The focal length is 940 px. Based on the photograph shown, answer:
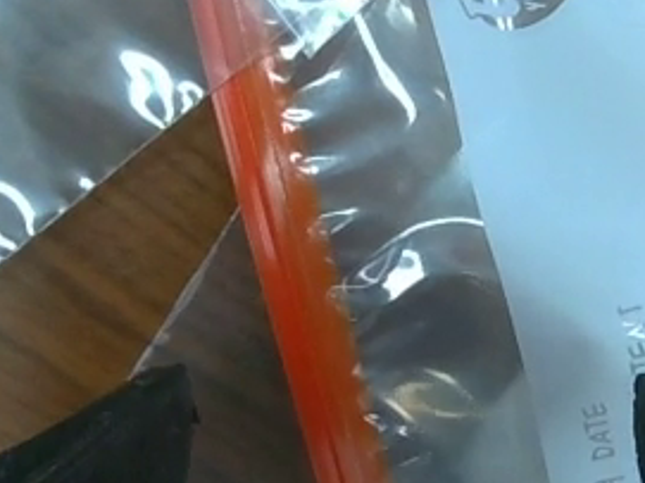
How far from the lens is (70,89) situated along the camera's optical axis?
6.31 inches

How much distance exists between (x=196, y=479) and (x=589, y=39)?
0.107m

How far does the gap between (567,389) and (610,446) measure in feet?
0.048

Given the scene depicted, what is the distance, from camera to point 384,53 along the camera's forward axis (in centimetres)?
15.5

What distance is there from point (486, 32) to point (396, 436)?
0.240 ft

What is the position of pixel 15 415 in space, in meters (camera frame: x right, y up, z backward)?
(-0.055, -0.031, -0.173)

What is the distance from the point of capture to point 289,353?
160 millimetres

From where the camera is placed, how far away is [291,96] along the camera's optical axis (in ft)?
0.507

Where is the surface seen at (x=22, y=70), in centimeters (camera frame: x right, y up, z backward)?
(-4.9, 2.8, -15.9)

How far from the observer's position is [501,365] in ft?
0.541

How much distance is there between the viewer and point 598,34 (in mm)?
155

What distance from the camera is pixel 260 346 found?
6.83 inches

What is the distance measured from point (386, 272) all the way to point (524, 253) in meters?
0.024

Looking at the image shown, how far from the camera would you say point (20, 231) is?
0.541ft

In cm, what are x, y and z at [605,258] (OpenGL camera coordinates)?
(5.0, -0.3, -16.0)

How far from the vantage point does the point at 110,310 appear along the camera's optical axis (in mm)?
170

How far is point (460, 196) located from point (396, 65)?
0.080ft

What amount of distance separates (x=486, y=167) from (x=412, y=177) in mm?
13
